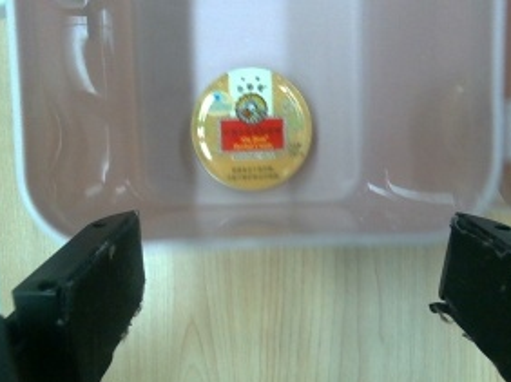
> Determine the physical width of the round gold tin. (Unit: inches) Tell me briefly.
Roughly 2.8 inches.
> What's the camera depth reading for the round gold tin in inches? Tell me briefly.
The camera is 9.5 inches from the round gold tin.
